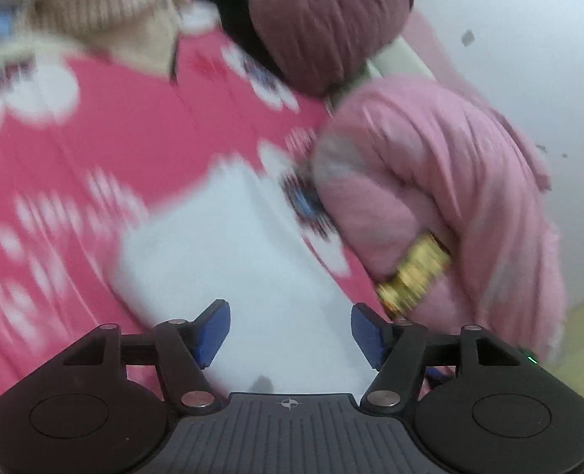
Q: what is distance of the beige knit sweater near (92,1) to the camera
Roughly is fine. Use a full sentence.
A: The range from the camera to the beige knit sweater near (92,1) is 0.22 m.
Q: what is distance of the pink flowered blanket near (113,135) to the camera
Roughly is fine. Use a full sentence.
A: The range from the camera to the pink flowered blanket near (113,135) is 0.25 m.
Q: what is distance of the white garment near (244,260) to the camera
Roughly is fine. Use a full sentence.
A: The range from the camera to the white garment near (244,260) is 0.27 m.
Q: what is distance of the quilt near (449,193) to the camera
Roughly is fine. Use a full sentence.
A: The range from the camera to the quilt near (449,193) is 0.44 m.
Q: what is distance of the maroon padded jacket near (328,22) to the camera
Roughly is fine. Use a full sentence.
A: The range from the camera to the maroon padded jacket near (328,22) is 0.68 m.
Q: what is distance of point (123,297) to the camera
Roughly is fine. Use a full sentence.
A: The range from the camera to point (123,297) is 0.17 m.
